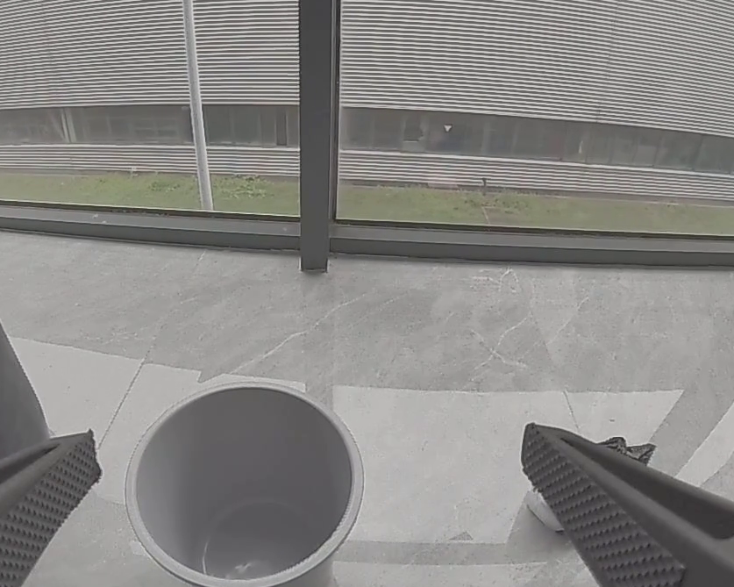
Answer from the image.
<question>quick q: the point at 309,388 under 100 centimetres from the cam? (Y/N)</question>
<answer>Y</answer>
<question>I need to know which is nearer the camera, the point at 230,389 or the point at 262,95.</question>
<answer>point at 230,389</answer>
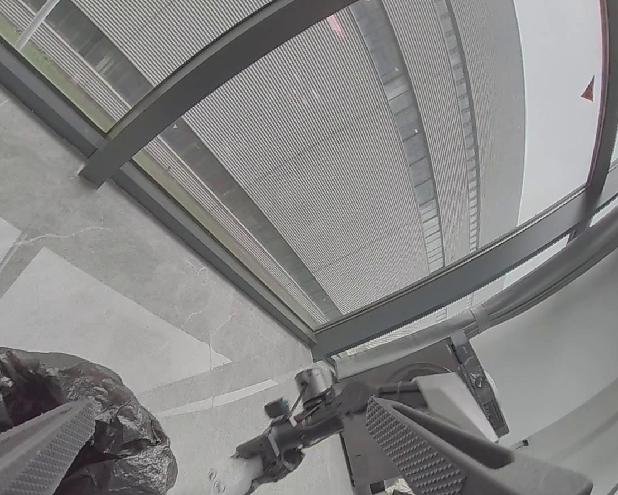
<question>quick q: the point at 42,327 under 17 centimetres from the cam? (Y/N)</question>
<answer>N</answer>
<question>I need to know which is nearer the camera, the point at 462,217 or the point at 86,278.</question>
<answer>point at 86,278</answer>
